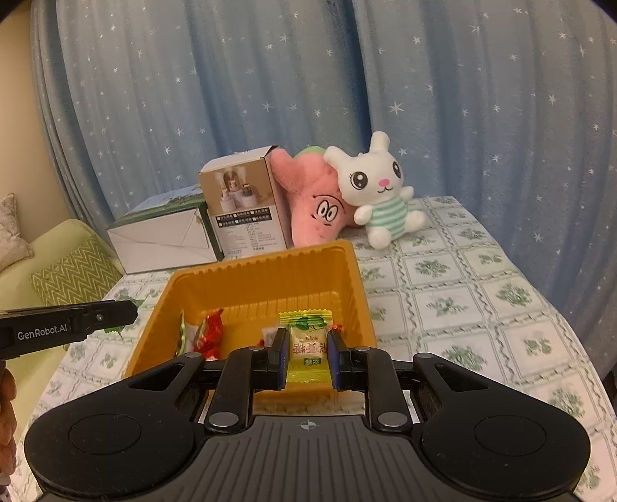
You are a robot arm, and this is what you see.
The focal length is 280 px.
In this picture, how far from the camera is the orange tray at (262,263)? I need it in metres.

0.393 m

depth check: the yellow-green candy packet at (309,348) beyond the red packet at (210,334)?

no

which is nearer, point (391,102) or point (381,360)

point (381,360)

